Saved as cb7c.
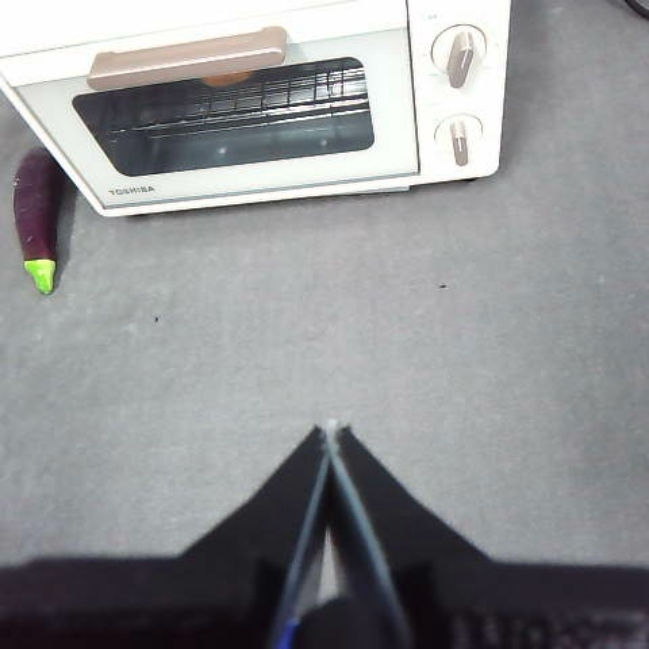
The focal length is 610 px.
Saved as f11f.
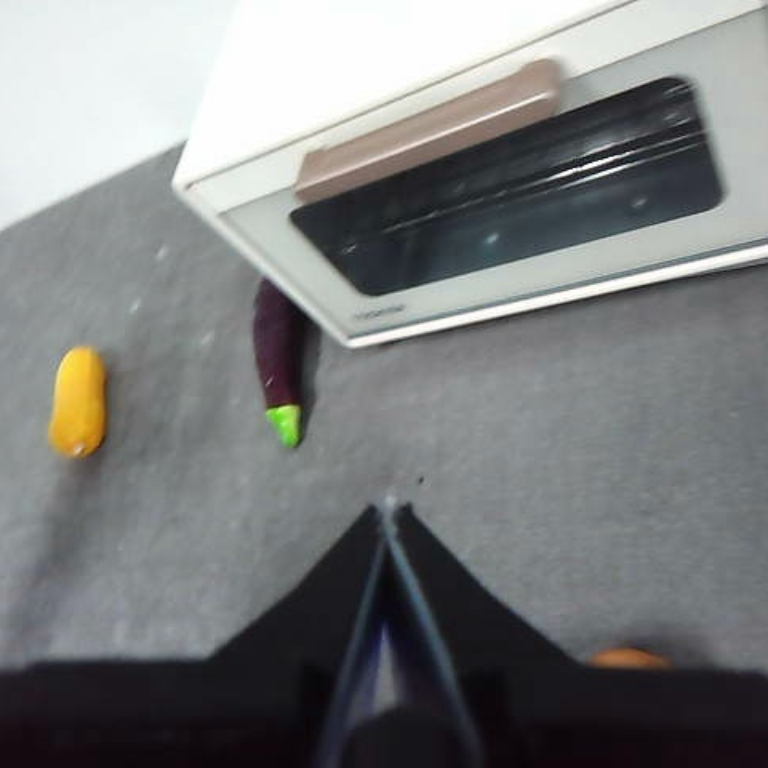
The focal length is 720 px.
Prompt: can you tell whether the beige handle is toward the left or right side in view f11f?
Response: Right.

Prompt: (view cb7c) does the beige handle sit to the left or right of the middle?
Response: Left.

